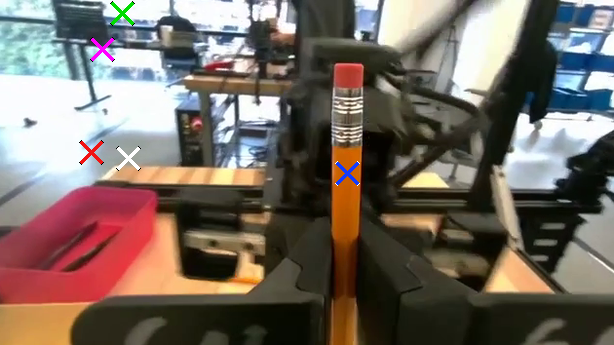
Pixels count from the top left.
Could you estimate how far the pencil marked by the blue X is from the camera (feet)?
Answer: Estimated at 0.3 feet.
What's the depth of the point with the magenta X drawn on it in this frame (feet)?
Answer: Around 11.7 feet.
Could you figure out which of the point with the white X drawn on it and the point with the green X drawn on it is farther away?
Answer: The farther one is the point with the green X drawn on it.
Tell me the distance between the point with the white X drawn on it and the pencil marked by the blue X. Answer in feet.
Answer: Best guess: 9.2 feet.
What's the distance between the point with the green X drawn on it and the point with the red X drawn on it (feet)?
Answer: approx 5.6 feet
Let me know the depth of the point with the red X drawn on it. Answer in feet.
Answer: Roughly 8.4 feet from the viewpoint.
